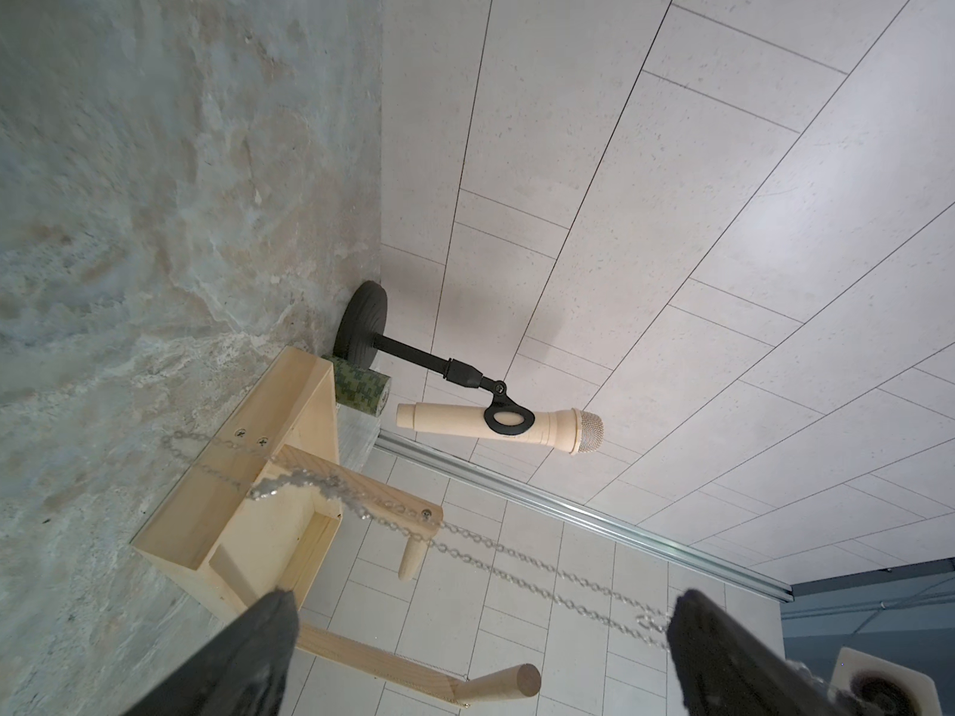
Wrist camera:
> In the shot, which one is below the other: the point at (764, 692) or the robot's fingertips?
the point at (764, 692)
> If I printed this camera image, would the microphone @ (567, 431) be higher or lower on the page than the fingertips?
higher
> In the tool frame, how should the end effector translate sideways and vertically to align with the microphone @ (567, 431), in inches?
right: 4 and down: 6
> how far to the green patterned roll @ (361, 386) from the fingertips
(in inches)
11
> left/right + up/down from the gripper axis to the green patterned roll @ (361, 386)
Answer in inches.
left: 4 and down: 3
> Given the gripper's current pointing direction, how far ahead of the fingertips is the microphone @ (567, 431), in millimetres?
296
